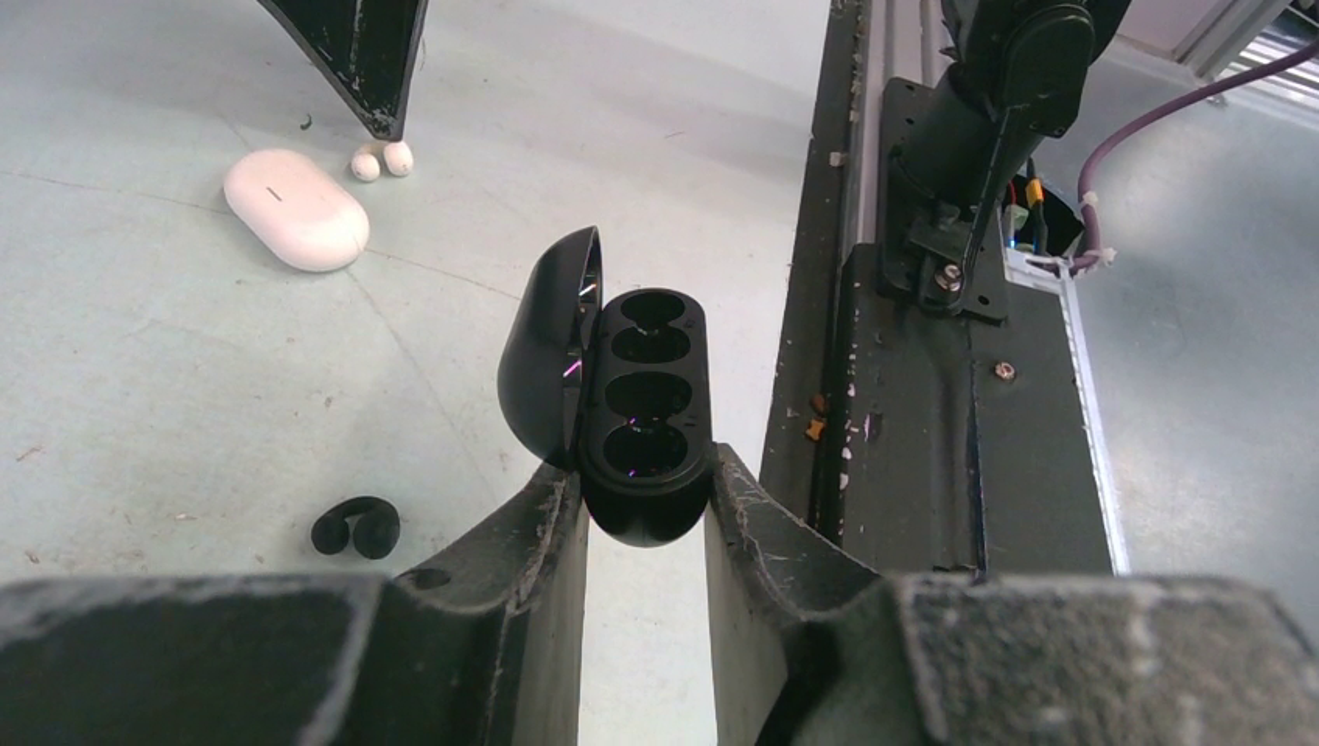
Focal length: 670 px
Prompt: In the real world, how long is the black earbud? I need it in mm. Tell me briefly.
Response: Maybe 27 millimeters.

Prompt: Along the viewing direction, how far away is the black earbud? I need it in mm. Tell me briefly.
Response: 217 millimeters, roughly.

